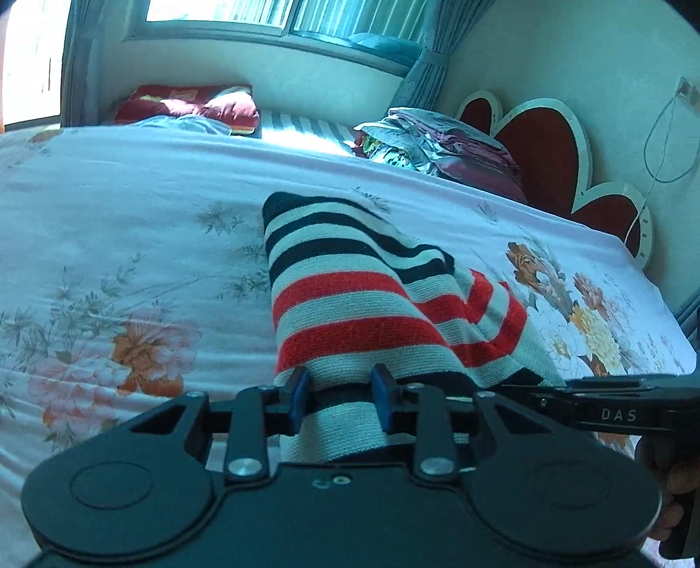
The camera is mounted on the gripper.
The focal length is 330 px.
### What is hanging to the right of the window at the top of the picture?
a blue-grey curtain

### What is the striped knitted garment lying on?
a floral bedsheet

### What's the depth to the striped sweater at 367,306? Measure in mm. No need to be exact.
It's 180 mm away.

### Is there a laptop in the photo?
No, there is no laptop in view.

